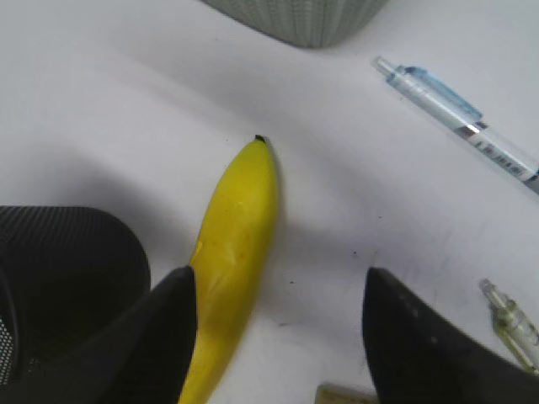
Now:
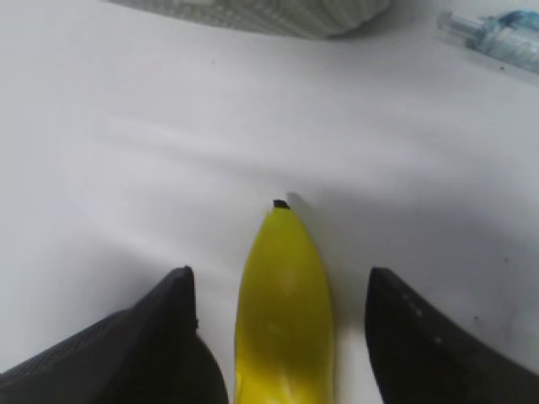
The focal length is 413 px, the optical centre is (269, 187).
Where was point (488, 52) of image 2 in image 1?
[395, 86]
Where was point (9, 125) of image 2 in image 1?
[11, 38]
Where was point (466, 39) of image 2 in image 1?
[385, 75]
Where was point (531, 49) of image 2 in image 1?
[418, 89]
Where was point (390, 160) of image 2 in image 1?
[322, 140]
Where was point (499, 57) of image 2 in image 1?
[401, 91]
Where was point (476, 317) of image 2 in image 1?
[354, 254]
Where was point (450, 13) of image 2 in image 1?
[379, 57]
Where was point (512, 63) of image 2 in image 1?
[407, 97]
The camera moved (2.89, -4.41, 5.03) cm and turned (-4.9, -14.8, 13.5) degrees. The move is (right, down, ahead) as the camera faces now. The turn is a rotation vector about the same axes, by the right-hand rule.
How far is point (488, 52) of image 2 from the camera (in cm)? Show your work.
Same point in image 1: (395, 86)
Lens distortion: small
Without the rotation = (395, 86) rotated by (4.9, 14.8, -13.5) degrees = (492, -11)
Parallax in y = -11 - 52 = -63 px
Pixels from centre = -11 - 187 = -198 px
Depth = (focal length * move down - pixels from centre * move ahead) / parallax = (413 * (-4.41) - (-198) * 5.03) / (-63) = (-1821.33 - (-995.94)) / (-63) = -825.39 / (-63) = 13.1 cm
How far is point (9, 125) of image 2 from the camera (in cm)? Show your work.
Same point in image 1: (11, 38)
Lens distortion: small
Without the rotation = (11, 38) rotated by (4.9, 14.8, -13.5) degrees = (108, 65)
Parallax in x = 108 - 9 = 99 px
Pixels from centre = 108 - 269 = -161 px
Depth = (focal length * move right - pixels from centre * move ahead) / parallax = (413 * 2.89 - (-161) * 5.03) / 99 = (1193.57 - (-809.83)) / 99 = 2003.4 / 99 = 20.2 cm
